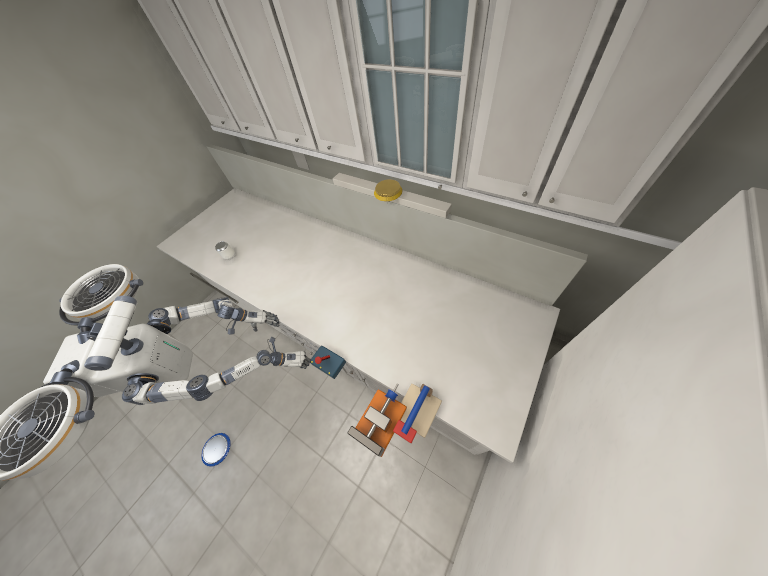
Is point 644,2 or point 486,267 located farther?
point 486,267

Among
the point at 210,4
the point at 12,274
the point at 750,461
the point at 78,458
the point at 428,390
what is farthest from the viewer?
the point at 78,458

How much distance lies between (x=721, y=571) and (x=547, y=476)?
695 millimetres

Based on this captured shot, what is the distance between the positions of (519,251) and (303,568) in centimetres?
242.7

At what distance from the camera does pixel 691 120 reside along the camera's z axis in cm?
85.5

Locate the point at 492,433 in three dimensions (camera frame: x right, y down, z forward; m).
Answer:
(0.527, 0.706, 1.307)

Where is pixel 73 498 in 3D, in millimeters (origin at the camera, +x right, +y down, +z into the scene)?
(-2482, 1683, 2152)

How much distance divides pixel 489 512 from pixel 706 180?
188.8cm

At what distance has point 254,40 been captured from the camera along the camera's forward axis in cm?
147.5

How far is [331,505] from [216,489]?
92.4cm

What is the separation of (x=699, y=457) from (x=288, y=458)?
2380 mm

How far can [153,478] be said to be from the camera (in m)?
2.170

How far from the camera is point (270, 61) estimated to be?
4.990 feet

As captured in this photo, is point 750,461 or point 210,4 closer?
point 750,461

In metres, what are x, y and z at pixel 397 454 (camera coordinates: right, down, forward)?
(0.104, 1.285, 2.077)

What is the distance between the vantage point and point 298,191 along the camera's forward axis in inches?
86.30

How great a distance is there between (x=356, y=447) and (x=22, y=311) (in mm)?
2678

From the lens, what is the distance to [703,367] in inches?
20.85

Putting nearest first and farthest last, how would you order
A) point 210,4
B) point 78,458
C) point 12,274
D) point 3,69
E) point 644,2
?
point 644,2 → point 210,4 → point 3,69 → point 12,274 → point 78,458

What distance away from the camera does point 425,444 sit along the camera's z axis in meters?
2.094

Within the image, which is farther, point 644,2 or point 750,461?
point 644,2

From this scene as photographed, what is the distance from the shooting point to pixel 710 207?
1227mm

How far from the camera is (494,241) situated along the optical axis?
4.941 feet
